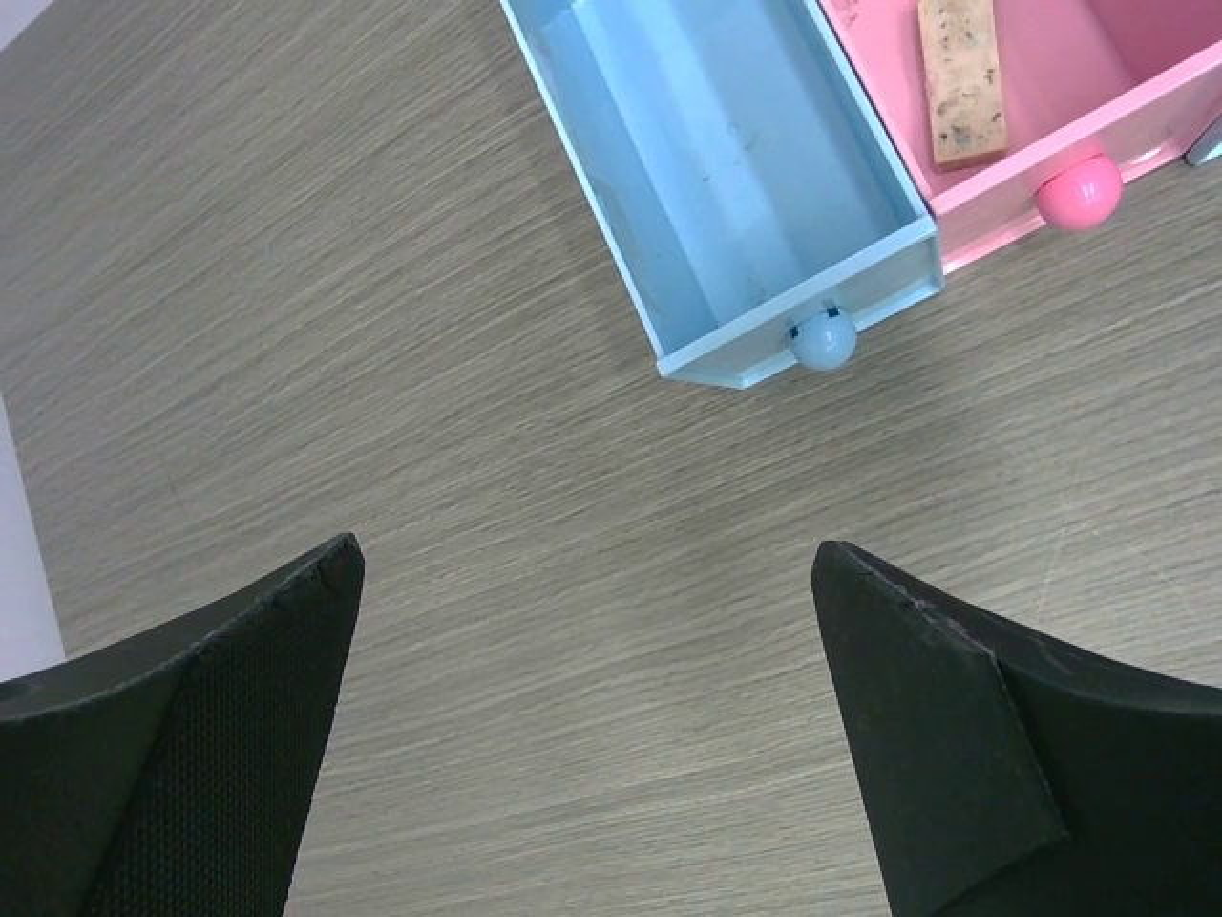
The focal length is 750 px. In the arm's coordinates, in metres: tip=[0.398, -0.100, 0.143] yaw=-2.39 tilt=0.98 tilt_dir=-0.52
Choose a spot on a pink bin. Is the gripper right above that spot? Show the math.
Pink bin: pixel (1075, 132)
Going straight down, the gripper lands at: (741, 526)
Error right in the picture ≈ 0.093 m
Error up in the picture ≈ 0.089 m
Picture right, in the arm's axes = (cos(yaw), sin(yaw)) = (cos(-2.39), sin(-2.39)) = (-0.731, -0.683)
Picture up, in the arm's axes = (-sin(yaw), cos(yaw)) = (0.683, -0.731)
Move = error right * picture right + error up * picture up = 0.093 * (-0.731, -0.683) + 0.089 * (0.683, -0.731) = (-0.007, -0.129) m
Goal = tip + move = (0.398, -0.100) + (-0.007, -0.129) = (0.391, -0.229) m
Distance to move = sqrt((-0.007)^2 + (-0.129)^2) = 0.129 m
Lined up (within 0.02 m)? 0.129 >= 0.02, so no
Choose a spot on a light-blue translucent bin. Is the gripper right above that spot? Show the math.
Light-blue translucent bin: pixel (766, 220)
Going straight down, the gripper lands at: (741, 526)
Error right in the picture ≈ 0.012 m
Error up in the picture ≈ 0.105 m
Picture right, in the arm's axes = (cos(yaw), sin(yaw)) = (cos(-2.39), sin(-2.39)) = (-0.731, -0.683)
Picture up, in the arm's axes = (-sin(yaw), cos(yaw)) = (0.683, -0.731)
Move = error right * picture right + error up * picture up = 0.012 * (-0.731, -0.683) + 0.105 * (0.683, -0.731) = (0.063, -0.085) m
Goal = tip + move = (0.398, -0.100) + (0.063, -0.085) = (0.461, -0.185) m
Distance to move = sqrt(0.063^2 + (-0.085)^2) = 0.106 m
Lined up (within 0.02 m)? 0.106 >= 0.02, so no
